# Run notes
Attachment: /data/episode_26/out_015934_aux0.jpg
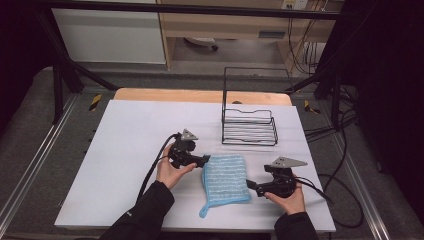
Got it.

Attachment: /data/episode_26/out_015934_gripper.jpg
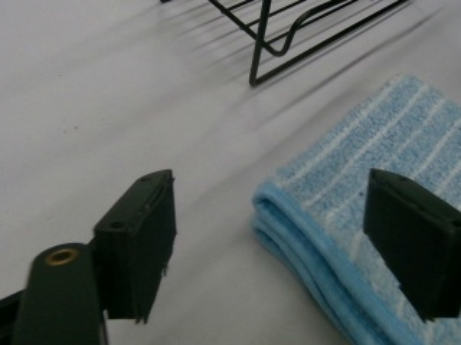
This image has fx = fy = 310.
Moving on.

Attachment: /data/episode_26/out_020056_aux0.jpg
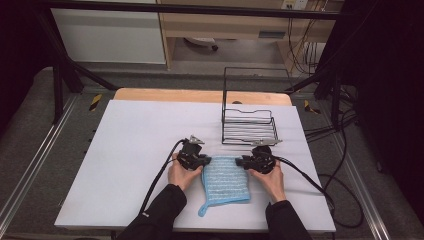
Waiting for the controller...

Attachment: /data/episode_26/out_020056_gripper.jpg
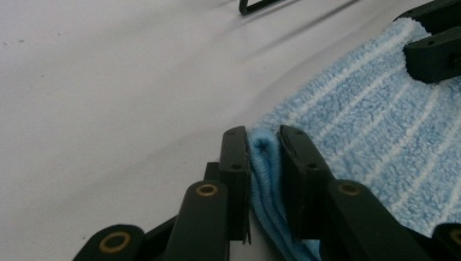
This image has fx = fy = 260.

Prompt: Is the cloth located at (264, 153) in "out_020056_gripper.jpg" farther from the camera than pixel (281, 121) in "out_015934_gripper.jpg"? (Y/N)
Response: N

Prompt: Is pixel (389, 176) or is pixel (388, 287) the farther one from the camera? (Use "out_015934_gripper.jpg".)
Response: pixel (388, 287)

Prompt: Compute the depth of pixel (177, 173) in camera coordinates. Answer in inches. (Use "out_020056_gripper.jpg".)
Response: 4

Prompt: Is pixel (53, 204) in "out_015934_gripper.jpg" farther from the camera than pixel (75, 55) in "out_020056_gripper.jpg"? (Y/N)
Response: Y

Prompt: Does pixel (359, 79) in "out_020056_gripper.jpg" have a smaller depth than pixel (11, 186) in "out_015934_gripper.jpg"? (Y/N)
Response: Y

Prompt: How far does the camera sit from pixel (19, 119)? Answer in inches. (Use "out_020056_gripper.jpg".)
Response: 4

